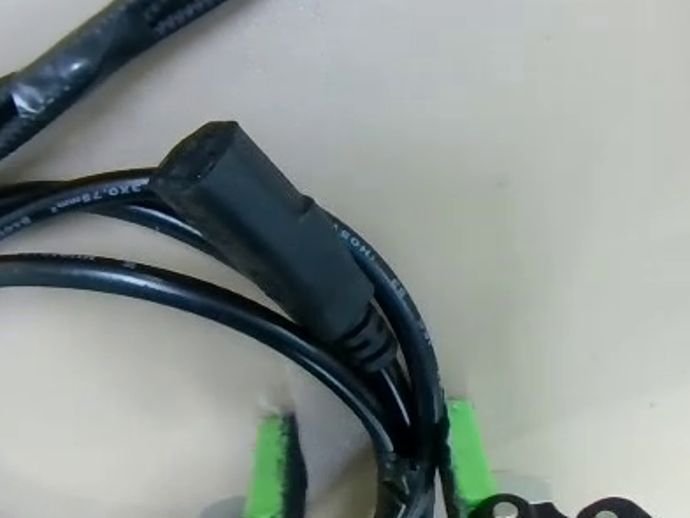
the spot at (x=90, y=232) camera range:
14 cm
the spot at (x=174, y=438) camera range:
15 cm
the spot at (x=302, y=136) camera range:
13 cm
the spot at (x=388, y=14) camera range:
13 cm
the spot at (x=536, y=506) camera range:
11 cm
